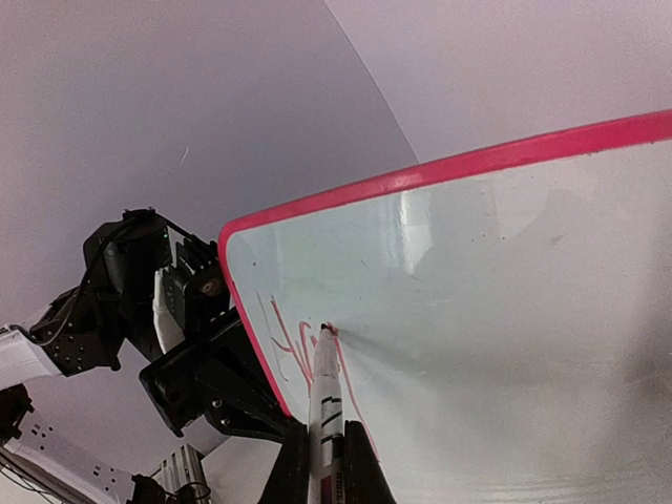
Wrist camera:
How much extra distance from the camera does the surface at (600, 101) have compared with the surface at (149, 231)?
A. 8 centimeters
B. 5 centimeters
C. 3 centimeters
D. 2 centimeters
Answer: A
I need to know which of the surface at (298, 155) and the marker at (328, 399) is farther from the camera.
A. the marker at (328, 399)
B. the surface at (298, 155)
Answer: B
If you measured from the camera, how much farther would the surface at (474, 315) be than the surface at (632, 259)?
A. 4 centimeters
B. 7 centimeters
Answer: A
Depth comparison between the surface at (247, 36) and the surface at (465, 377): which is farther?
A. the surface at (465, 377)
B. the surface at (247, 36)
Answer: B
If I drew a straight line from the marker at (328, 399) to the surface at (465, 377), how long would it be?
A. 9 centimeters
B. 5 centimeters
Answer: B
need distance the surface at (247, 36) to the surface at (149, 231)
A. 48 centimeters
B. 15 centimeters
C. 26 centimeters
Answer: A
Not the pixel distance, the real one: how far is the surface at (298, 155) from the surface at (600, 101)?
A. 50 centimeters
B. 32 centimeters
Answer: A
